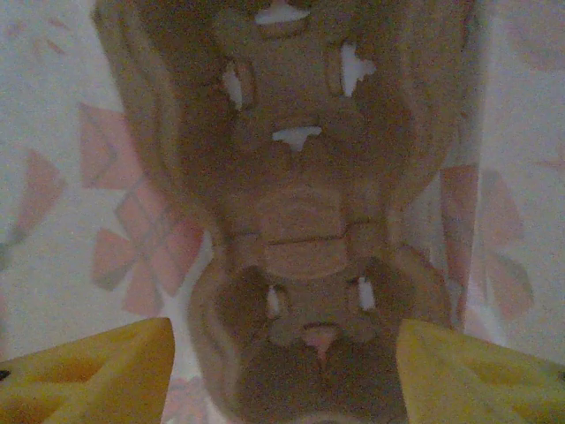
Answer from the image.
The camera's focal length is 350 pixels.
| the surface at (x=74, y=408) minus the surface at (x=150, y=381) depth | -0.025 metres. |
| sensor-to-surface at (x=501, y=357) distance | 0.072 metres. |
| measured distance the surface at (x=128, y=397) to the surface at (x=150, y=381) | 0.011 metres. |
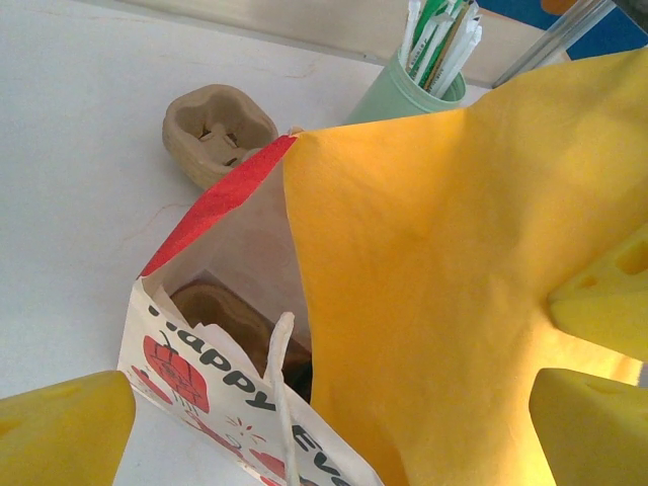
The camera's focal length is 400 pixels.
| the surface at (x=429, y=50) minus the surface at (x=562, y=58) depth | -0.312 metres. |
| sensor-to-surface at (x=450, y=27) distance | 0.484 metres. |
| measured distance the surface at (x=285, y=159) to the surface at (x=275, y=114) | 0.380 metres. |
